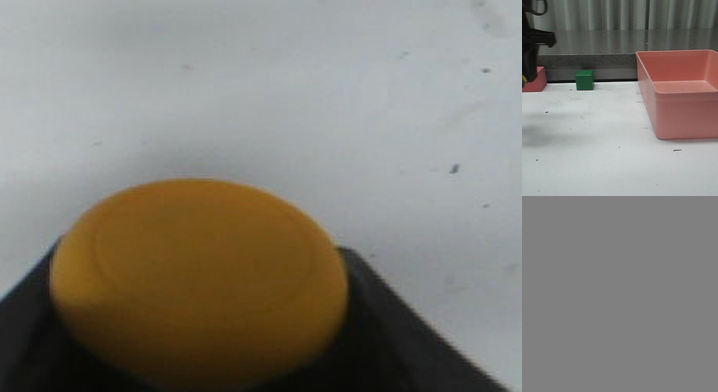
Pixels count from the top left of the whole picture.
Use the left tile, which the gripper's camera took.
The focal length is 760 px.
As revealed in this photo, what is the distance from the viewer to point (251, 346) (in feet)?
0.298

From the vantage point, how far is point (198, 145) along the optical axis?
0.761ft

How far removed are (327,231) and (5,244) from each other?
0.326 ft

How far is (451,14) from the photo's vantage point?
0.232 m

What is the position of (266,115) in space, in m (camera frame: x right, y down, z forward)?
(0.002, -0.025, 0.232)

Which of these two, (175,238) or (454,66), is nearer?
(175,238)

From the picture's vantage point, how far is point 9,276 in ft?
0.765

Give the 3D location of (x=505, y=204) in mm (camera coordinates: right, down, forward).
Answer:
(76, 2, 243)

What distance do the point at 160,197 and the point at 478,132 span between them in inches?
5.96

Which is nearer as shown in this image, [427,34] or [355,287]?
[355,287]

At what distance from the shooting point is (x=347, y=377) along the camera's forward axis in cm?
9.9

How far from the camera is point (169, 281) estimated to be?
97mm

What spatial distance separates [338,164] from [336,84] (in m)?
0.025

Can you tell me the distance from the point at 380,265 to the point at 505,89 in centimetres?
6.7

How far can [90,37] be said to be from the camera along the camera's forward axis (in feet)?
0.734

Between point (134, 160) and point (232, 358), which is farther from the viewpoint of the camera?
point (134, 160)

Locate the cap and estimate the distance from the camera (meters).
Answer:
(198, 281), 0.097 meters

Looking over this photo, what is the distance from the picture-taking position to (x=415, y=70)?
234 millimetres
